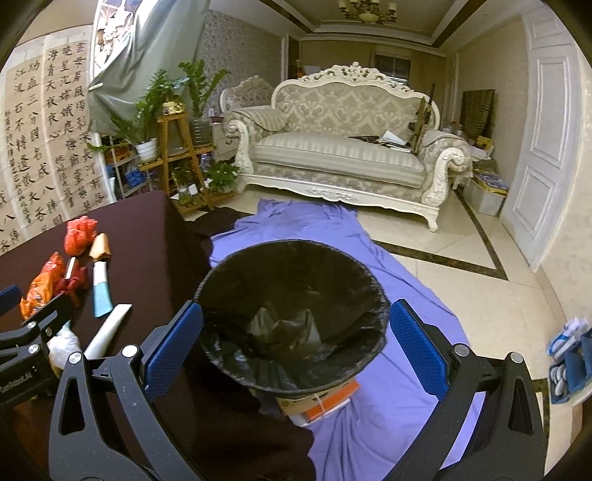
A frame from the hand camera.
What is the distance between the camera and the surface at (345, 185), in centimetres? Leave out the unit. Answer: 153
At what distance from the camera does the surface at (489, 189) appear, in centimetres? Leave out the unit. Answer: 157
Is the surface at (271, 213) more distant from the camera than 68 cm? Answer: yes
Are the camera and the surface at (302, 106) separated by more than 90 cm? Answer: yes
